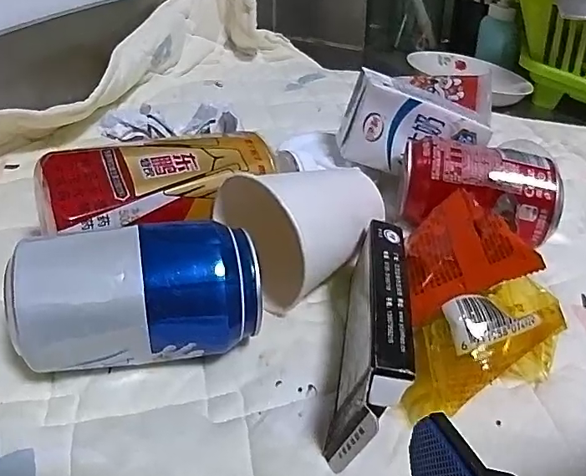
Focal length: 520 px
Q1. how far is point 414,163 from point 451,413 in real life
A1. Roughly 0.17 m.

Q2. How far does the camera sit from point 81,39?
A2. Roughly 0.49 m.

Q3. Compare point 170,432 with point 370,84: which one is closer to the camera?
A3. Point 170,432.

Q4. how far is point 368,464 from point 170,432 in real life
A4. Roughly 0.09 m.

Q5. Which is further off, point 414,163 or point 368,464?
A5. Point 414,163.

Q6. Distance of point 451,413 from the lens?
A6. Roughly 0.22 m.

Q7. Distance of point 565,418 from the lens?
A7. Roughly 0.23 m.

